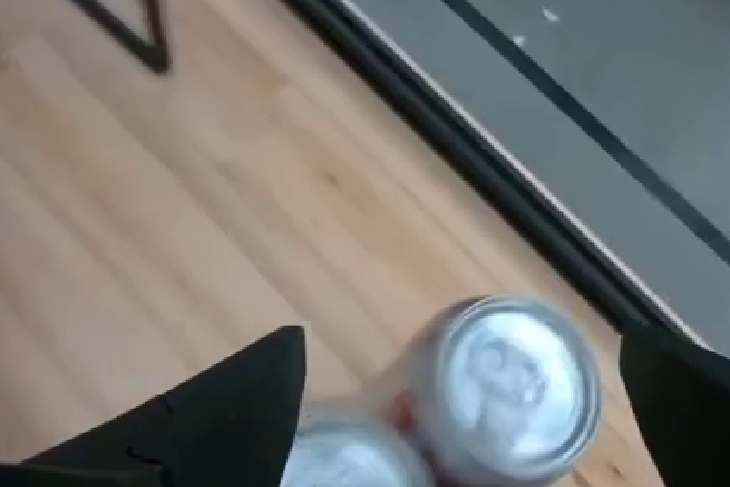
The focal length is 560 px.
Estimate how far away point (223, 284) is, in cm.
28.0
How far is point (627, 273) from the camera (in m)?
0.33
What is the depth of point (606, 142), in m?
1.55
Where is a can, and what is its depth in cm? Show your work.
Position in the image: (496, 385)
Opposite edges: (437, 316), (561, 476)
Size in pixels = sqrt((561 - 437)^2 + (476 - 316)^2) = 202 px
Actual size ≈ 6.1 cm
Distance = focal length * actual size / size in pixels = 560 * 6.1 / 202 = 16.9 cm
